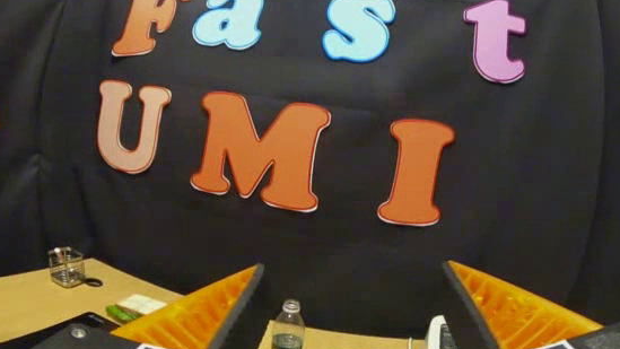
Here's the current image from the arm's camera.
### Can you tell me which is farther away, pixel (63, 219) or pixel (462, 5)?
Pixel (63, 219).

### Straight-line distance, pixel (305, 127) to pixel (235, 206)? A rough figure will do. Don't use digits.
Twenty-six centimetres.

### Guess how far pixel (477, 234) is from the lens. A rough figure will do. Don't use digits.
Seventy-seven centimetres.

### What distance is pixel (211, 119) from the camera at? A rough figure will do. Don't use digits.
Eighty-three centimetres.

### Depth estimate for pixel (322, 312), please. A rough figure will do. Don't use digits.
Eighty-four centimetres.

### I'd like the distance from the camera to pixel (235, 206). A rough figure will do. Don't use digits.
Eighty-four centimetres.

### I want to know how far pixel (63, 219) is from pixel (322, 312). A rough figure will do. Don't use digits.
Eighty-three centimetres.

